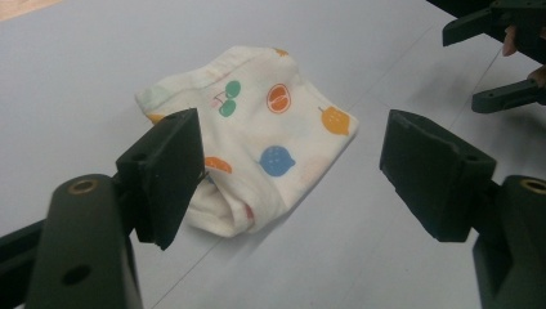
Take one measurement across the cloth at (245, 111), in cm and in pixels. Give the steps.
True size ~ 14.3 cm
Edge pixels: (220, 56), (289, 209)
Size in pixels = sqrt((289 - 220)**2 + (209 - 56)**2) = 168 px
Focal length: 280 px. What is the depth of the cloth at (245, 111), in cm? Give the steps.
Distance = focal length * true size / size in pixels = 280 * 14.3 / 168 = 23.8 cm
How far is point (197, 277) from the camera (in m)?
0.19
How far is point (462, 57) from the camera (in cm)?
37.0
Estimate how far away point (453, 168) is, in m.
0.08
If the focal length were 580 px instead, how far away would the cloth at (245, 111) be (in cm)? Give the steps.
Distance = focal length * true size / size in pixels = 580 * 14.3 / 168 = 49.4 cm
